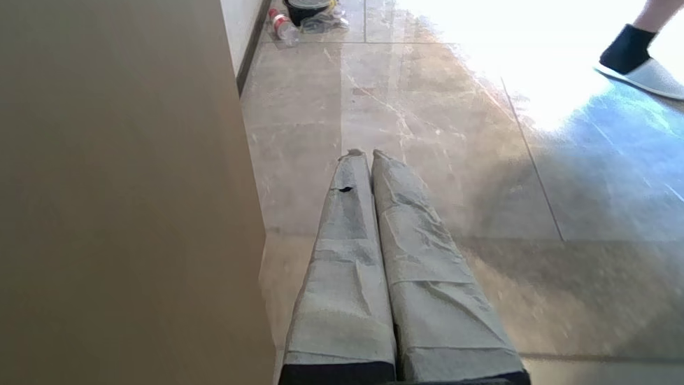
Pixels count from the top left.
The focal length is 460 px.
Query: Which is nearest the camera out of the spot at pixel (38, 80) and the spot at pixel (607, 234)?
Result: the spot at pixel (38, 80)
Query: Can you measure the spot at pixel (38, 80) to the spot at pixel (569, 322)? I need it in centimetres.
Result: 87.2 cm
Query: The spot at pixel (607, 234) to the spot at pixel (510, 192), how far? I need it in centimetres.
Result: 20.9 cm
Query: Which one is closer to the lens, the spot at pixel (173, 337) or the spot at pixel (671, 110), in this image?
Result: the spot at pixel (173, 337)
Query: Distance of the spot at pixel (569, 322) from the lens? I need it in centimetres.
Result: 81.9 cm
Query: In this picture, how far from the camera is the spot at pixel (671, 54)? I need it in centimetres.
Result: 146.3 cm
Query: Camera distance of the spot at pixel (510, 192)? I need it in centimetres.
Result: 104.0 cm
